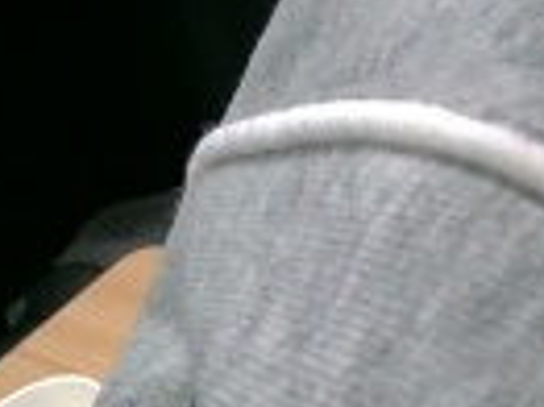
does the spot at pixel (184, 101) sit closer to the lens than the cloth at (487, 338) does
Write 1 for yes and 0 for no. 0
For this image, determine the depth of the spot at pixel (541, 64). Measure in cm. 7.9 cm
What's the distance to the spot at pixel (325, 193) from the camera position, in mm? 77 mm
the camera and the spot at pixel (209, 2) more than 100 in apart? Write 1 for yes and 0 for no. 0
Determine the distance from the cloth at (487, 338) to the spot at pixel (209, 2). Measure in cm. 162.7 cm
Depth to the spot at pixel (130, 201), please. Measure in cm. 189.7 cm
